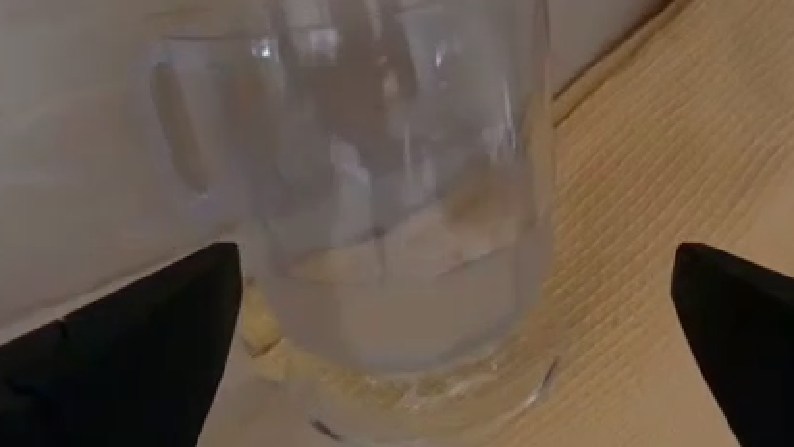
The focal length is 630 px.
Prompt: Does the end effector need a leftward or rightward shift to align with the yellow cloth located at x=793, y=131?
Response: right

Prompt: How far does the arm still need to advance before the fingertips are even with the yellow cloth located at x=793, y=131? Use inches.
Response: 3.4

